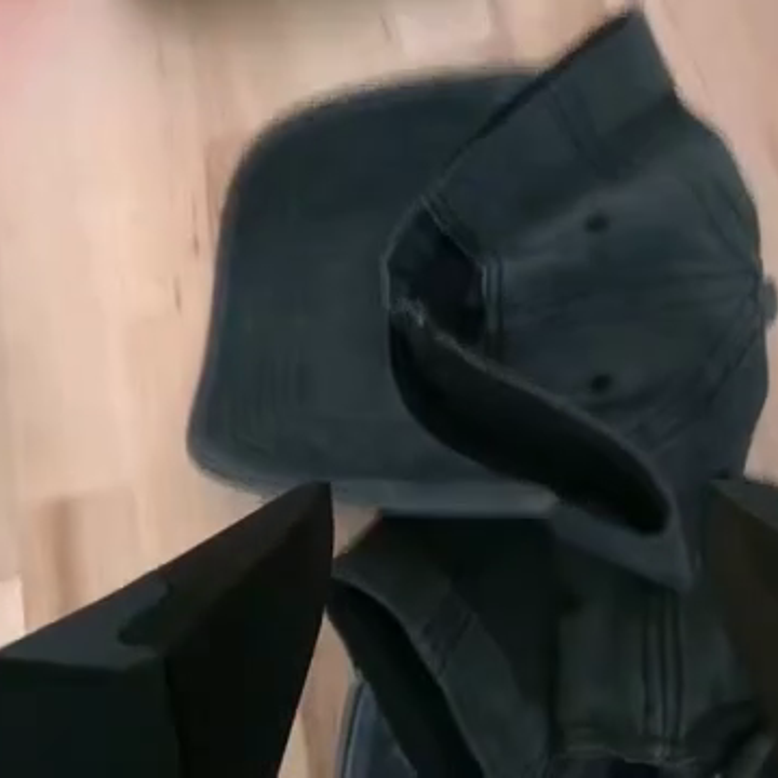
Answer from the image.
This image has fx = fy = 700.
the hat at x=491, y=225 width estimate:
8.1 inches
